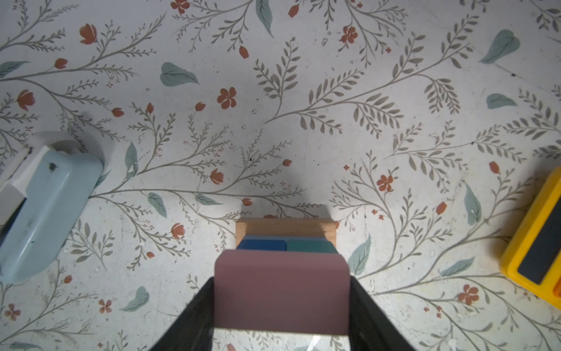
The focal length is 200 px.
- depth of the pink block located at <280, 273>
A rough figure will do.
- about 9cm
- Find the depth of the surface at <110, 119>. A rough figure will do.
- about 16cm
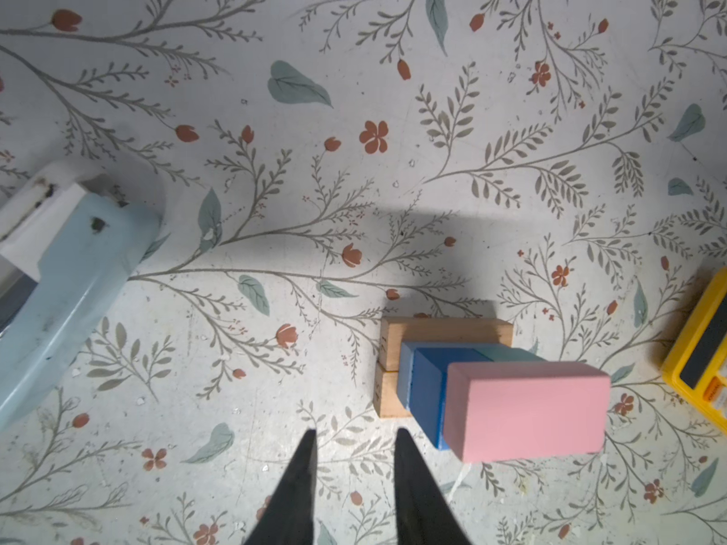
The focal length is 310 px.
- depth of the pale blue-and-white stapler located at <46, 302>
A rough figure will do.
- about 11cm
- Find the depth of the surface at <569, 204>. A rough figure will do.
- about 20cm
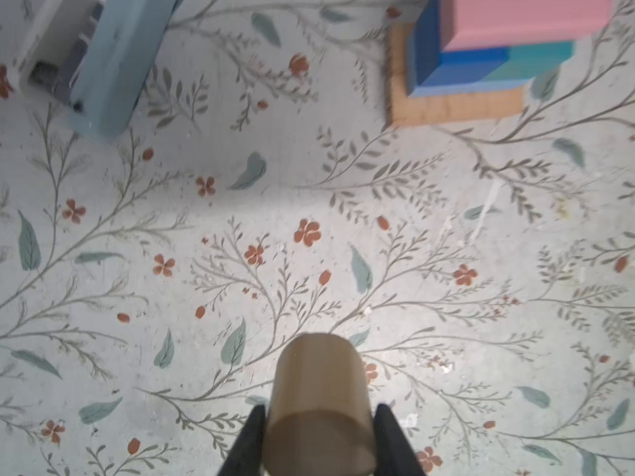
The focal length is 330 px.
- depth of the pale blue stapler located at <104, 36>
A rough figure will do.
- about 16cm
- Find the depth of the tower located at <509, 36>. A rough figure will do.
- about 13cm
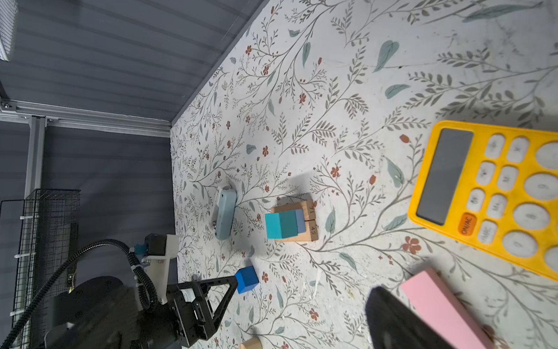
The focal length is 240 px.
- depth of the teal block located at <280, 224>
A rough figure will do.
- about 30cm
- Find the depth of the surface at <267, 244>. A rough figure will do.
- about 41cm
